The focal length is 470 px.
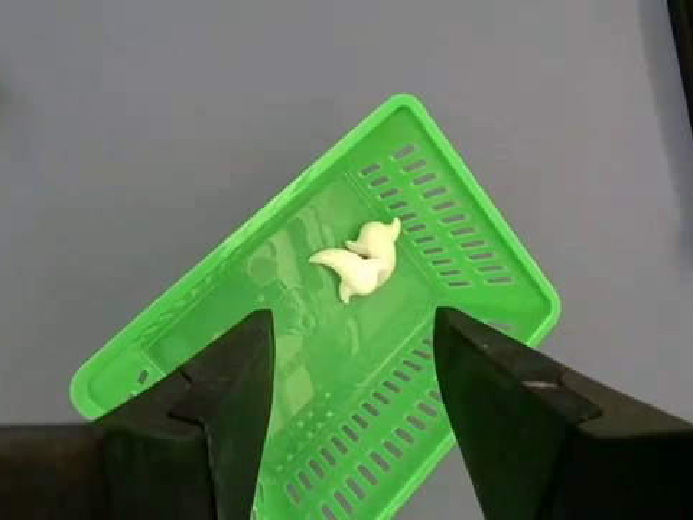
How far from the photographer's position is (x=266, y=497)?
0.648ft

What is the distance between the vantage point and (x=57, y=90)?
17.4cm

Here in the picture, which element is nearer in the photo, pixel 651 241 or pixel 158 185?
pixel 158 185

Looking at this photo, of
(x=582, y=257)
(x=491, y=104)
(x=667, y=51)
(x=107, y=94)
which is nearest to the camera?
(x=107, y=94)

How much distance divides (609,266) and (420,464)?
0.593 feet

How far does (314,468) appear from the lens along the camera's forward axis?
20.1cm

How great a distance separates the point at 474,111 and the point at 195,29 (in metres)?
0.141

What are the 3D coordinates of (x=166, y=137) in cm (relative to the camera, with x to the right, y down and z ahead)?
(-7.5, -5.0, 18.9)

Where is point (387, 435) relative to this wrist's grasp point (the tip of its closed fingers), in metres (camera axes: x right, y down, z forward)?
(0.015, 0.052, 0.083)

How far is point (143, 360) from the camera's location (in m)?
0.181

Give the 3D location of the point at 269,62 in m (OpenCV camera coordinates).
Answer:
(-0.034, -0.087, 0.206)

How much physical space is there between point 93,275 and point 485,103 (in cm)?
20.5

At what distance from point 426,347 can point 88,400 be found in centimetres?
14.7

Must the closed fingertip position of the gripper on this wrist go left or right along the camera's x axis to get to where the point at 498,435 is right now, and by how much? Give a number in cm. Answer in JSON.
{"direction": "right", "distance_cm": 2.3}

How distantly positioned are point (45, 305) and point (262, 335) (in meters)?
0.130

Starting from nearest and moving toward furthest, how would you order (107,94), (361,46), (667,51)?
1. (107,94)
2. (361,46)
3. (667,51)

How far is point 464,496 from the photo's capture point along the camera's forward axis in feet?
0.812

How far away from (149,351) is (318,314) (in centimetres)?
7.4

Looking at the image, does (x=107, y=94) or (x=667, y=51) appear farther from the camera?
(x=667, y=51)

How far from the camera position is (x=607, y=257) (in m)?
0.282

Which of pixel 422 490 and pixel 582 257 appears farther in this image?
pixel 582 257

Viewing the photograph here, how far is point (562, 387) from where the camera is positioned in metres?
0.071

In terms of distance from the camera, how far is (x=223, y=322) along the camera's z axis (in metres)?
0.196

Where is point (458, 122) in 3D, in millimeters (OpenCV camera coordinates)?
(56, -70, 243)

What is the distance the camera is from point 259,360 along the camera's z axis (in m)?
0.086

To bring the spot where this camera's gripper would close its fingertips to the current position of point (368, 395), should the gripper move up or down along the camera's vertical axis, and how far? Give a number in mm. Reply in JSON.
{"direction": "down", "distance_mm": 43}

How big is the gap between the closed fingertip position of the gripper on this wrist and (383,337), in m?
0.118
